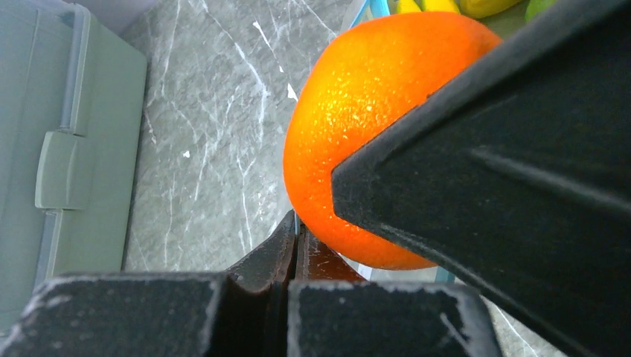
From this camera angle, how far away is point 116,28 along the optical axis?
53.9 cm

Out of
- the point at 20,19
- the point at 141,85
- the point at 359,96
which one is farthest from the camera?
the point at 141,85

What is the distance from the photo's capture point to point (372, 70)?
0.077m

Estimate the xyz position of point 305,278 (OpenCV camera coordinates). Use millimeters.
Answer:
(-2, 23, 76)

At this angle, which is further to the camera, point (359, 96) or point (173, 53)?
point (173, 53)

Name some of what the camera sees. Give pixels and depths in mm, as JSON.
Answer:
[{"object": "orange", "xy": [357, 126], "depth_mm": 78}]

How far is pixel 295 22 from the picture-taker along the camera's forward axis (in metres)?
0.419

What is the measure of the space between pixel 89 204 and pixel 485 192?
48.0cm

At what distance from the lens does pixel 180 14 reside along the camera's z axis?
496mm

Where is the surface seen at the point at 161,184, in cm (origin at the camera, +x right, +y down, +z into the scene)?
(-22.5, 0.6, 47.0)

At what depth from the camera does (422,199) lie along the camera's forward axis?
6.1cm

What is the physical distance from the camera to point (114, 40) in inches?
17.33

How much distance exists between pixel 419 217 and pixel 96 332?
54 millimetres

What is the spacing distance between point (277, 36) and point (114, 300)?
0.445 metres

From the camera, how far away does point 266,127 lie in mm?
417

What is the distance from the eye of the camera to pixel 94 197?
41.7cm

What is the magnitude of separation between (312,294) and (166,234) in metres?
0.478

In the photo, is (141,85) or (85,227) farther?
(141,85)
